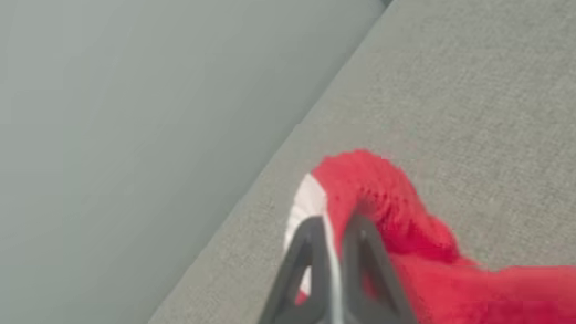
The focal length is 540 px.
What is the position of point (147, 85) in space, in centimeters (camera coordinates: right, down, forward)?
(-13.3, -7.2, 54.0)

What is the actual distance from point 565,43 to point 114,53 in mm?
391

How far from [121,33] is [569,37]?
0.39 m

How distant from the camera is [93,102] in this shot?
0.51 m

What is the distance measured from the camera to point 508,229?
212mm

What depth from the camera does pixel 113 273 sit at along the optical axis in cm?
58.6

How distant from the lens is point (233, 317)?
0.28 meters

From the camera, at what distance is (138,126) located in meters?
0.55

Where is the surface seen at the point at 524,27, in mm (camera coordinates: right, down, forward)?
(119, -68, 266)

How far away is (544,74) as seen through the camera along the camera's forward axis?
0.796ft

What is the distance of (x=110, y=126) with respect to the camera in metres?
0.53

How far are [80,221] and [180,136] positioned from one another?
0.420 ft

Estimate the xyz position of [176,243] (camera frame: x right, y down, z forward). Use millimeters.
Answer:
(-124, 92, 620)

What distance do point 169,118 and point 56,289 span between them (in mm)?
202

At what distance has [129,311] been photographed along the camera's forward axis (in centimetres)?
61.3

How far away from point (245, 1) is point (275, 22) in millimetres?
44

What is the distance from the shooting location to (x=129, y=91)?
531 mm

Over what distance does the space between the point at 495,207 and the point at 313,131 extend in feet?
0.45
